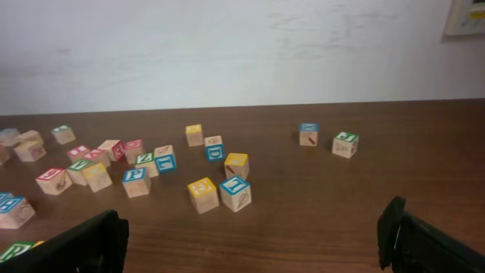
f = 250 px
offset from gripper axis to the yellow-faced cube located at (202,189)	left by 2.0 in and down by 5.2 in
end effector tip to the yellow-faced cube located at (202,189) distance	9.5 in
